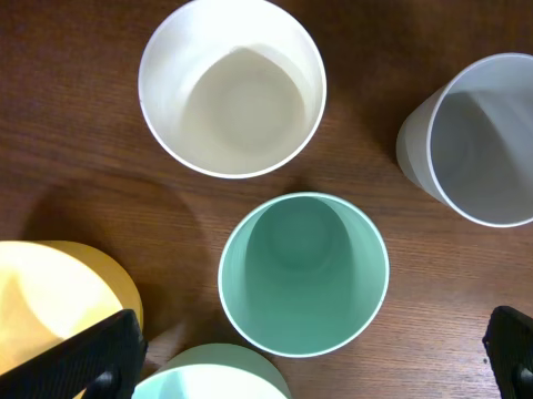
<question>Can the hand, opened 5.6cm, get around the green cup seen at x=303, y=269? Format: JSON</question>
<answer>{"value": false}</answer>
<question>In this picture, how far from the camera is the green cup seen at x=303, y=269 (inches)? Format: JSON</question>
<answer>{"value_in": 9.7}</answer>
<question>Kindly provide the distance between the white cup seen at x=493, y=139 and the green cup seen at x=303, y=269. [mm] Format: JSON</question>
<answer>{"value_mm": 149}</answer>
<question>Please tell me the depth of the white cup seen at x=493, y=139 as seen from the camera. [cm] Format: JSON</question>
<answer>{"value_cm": 22.5}</answer>
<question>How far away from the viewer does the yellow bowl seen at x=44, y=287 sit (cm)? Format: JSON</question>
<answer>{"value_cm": 23.6}</answer>
